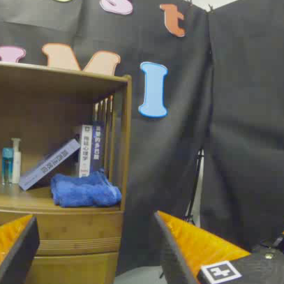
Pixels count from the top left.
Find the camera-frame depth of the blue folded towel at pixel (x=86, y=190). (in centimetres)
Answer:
53.1cm
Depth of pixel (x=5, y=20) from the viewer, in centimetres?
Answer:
68.4cm
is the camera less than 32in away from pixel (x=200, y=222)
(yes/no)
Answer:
no
